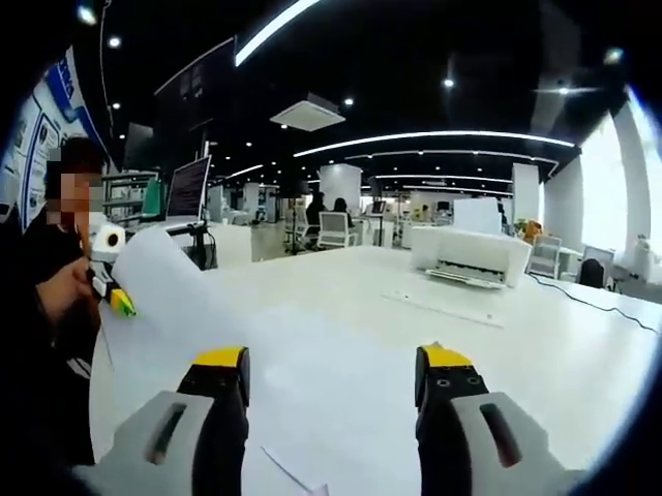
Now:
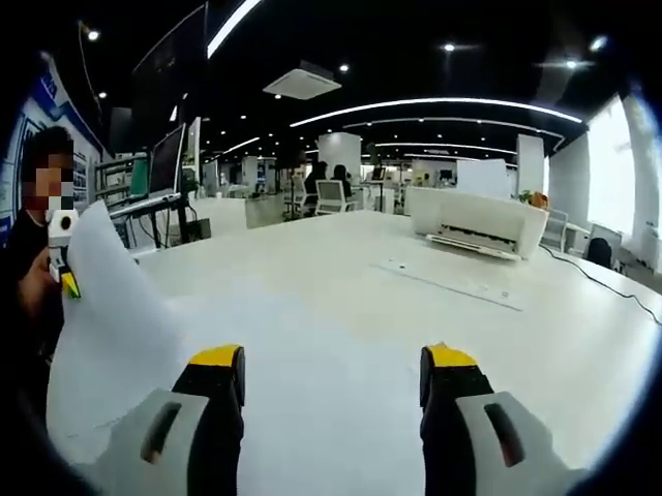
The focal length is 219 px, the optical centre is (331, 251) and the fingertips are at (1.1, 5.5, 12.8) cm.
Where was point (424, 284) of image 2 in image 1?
[423, 310]
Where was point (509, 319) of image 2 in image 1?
[497, 337]
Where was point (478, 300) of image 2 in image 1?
[469, 322]
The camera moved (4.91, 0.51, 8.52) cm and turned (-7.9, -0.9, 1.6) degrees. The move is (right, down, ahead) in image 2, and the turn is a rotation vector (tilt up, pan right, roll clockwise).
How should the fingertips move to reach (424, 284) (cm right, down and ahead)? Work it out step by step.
In image 1: (423, 310)
Lens distortion: small
Without the rotation = (423, 310) rotated by (7.9, 0.9, -1.6) degrees = (426, 276)
Shift in y = 276 - 284 = -8 px, too small to triangulate
Depth by eye ≈ 32.7 cm
Right of the camera ≈ 15.0 cm
Down from the camera ≈ 5.4 cm
From the fingertips = (right, down, depth) - fingertips = (15.0, 5.4, 32.7) - (1.1, 5.5, 12.8) = (13.9, -0.1, 19.9) cm
Is that point where the fingertips would close? no
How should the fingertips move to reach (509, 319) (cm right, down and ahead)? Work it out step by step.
In image 1: (497, 337)
Lens distortion: too large to triangulate
Depth by eye ≈ 21.2 cm
Right of the camera ≈ 24.2 cm
Down from the camera ≈ 9.4 cm
From the fingertips = (right, down, depth) - fingertips = (24.2, 9.4, 21.2) - (1.1, 5.5, 12.8) = (23.1, 3.9, 8.4) cm
Is that point where the fingertips would close? no
